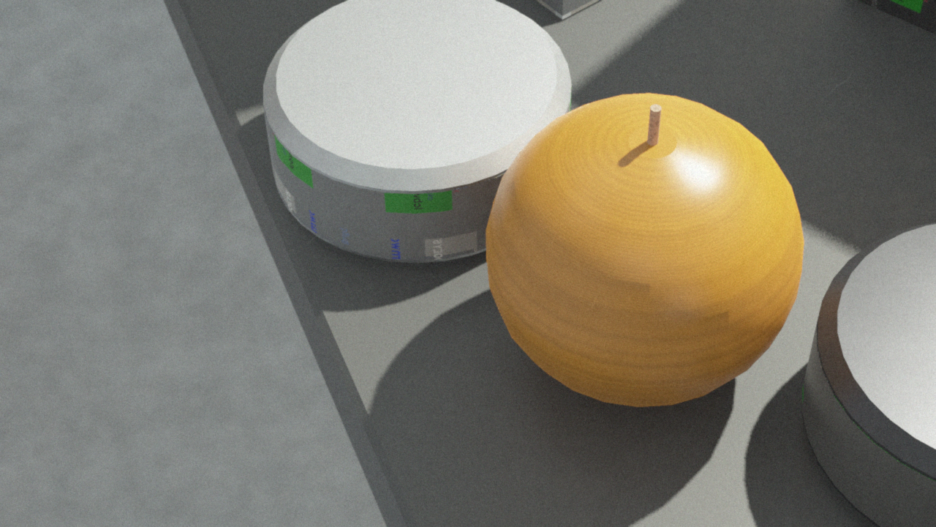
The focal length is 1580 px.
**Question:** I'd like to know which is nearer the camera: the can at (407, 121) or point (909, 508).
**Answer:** Point (909, 508).

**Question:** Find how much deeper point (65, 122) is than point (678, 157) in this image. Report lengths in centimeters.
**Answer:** Approx. 150.0 cm.

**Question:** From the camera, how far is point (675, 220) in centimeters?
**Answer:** Approx. 34.9 cm.

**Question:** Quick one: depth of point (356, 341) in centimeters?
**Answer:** Approx. 41.3 cm.

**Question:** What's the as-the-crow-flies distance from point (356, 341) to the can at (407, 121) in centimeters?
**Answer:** Approx. 6.0 cm.

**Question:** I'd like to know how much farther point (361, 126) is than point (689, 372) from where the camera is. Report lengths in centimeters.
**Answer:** Approx. 5.8 cm.

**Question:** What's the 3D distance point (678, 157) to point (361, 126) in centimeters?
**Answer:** Approx. 9.8 cm.

